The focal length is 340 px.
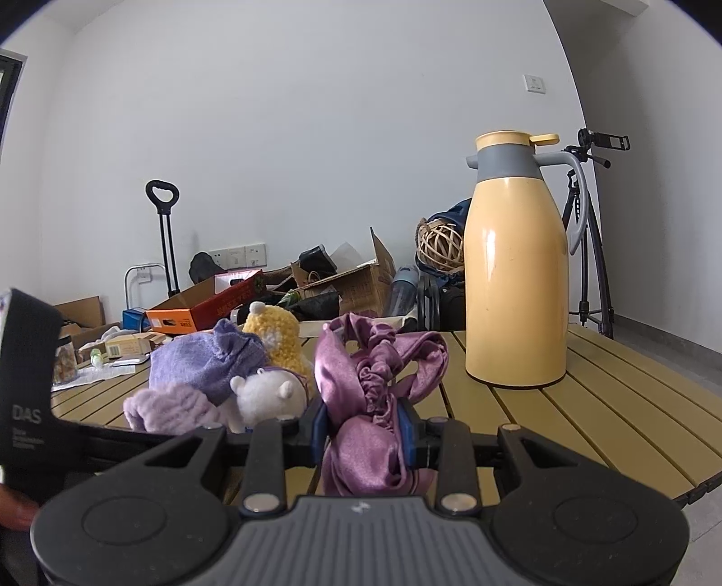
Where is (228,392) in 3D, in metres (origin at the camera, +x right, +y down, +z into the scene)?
(-0.111, 0.056, 0.259)

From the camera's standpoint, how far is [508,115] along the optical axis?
3.534ft

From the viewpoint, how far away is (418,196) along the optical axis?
117.5cm

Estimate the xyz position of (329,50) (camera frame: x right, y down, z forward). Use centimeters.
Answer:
(-14.2, -115.6, 105.7)

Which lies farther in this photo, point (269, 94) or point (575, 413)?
point (269, 94)

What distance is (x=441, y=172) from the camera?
114.9 centimetres

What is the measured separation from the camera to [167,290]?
1319mm

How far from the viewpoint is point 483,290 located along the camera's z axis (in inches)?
15.13

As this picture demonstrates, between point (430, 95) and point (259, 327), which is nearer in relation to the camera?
point (259, 327)

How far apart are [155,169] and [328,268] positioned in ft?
3.291

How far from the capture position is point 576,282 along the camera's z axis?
115.0cm

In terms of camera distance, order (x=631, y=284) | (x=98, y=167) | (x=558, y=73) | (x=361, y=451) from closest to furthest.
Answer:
(x=361, y=451)
(x=558, y=73)
(x=98, y=167)
(x=631, y=284)

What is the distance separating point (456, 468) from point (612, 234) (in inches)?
107.39

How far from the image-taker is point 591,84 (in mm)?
1391

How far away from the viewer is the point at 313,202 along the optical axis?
1.214 meters

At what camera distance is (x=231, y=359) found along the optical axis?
25.2cm

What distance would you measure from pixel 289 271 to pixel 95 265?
115.4 cm

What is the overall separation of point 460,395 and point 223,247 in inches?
47.43

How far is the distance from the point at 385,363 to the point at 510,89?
4.865ft

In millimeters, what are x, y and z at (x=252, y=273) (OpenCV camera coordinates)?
(-364, -172, 1064)

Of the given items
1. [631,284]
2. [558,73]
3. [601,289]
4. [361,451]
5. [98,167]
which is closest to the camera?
[361,451]

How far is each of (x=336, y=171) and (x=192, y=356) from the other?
109.9cm

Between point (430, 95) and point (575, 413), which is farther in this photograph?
point (430, 95)
